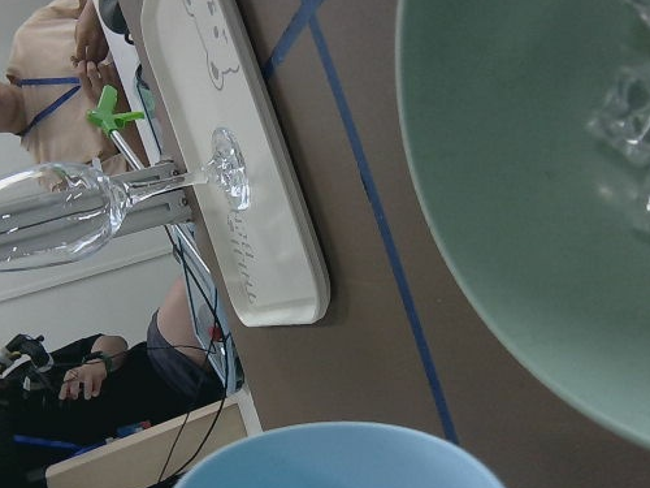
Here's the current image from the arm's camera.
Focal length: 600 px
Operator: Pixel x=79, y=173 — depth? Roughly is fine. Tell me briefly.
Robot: 17 inches.
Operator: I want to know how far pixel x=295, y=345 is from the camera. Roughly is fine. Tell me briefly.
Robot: Depth: 19 inches.
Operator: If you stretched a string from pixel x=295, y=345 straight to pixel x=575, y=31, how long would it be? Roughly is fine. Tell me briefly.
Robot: Somewhere around 15 inches.
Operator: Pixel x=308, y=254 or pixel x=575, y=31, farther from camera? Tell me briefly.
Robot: Pixel x=308, y=254 is further.
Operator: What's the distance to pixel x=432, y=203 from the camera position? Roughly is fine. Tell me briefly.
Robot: I'd estimate 7 inches.
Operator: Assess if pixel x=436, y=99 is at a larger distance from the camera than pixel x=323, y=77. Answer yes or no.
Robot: No
